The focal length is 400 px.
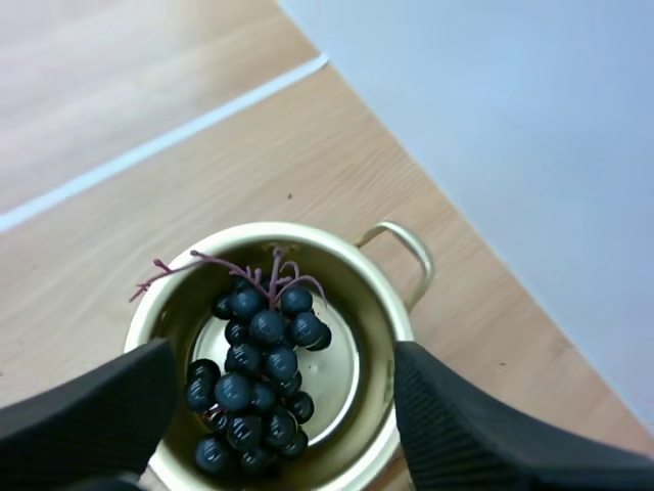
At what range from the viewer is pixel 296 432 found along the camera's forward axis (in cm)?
22.8

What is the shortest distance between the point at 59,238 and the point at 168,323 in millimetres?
140

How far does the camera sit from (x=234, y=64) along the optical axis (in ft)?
1.250

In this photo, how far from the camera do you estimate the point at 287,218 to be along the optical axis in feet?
1.090

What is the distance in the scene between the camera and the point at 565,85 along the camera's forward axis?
0.210 meters

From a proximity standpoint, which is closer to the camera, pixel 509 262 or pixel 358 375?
pixel 358 375

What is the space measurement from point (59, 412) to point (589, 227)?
27.8 cm

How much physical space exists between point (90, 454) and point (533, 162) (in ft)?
0.885

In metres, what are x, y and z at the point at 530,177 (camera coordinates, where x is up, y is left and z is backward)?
(0.048, -0.134, -0.263)

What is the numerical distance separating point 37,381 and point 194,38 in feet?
1.077

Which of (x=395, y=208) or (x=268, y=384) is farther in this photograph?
(x=395, y=208)

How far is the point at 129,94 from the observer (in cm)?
35.8

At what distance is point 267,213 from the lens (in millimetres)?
332

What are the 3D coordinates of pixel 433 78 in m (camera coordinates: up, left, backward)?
(0.125, -0.076, -0.287)

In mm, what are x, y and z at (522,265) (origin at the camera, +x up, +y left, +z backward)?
(-13, -156, -318)

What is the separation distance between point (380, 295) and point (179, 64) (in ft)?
0.979

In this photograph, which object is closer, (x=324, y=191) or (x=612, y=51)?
(x=612, y=51)

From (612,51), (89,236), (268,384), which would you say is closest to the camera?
(612,51)

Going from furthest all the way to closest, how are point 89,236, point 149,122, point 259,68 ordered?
point 259,68 > point 149,122 > point 89,236

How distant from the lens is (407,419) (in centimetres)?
10.0

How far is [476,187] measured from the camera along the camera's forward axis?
1.028ft

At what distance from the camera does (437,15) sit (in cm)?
25.4

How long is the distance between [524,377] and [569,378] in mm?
37
